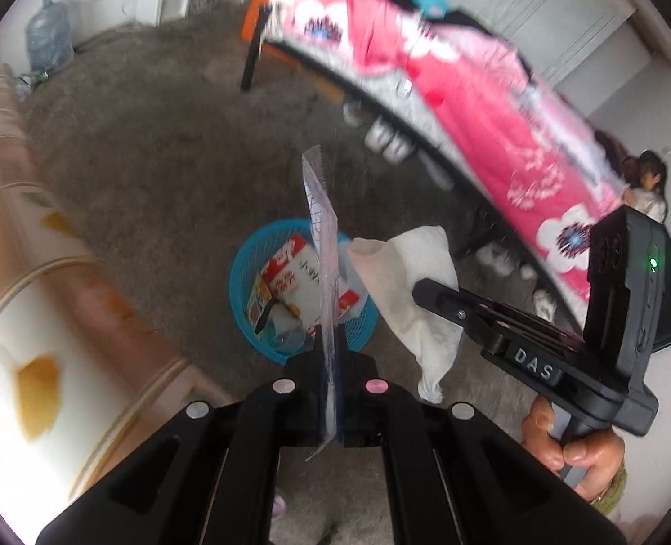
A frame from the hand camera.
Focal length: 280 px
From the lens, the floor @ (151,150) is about 25 in away.
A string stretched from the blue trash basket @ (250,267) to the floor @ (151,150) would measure 22 in.
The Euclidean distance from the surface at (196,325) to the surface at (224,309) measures 3 in.
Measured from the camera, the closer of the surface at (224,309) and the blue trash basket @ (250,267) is the blue trash basket @ (250,267).
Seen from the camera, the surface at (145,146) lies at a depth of 25 in.
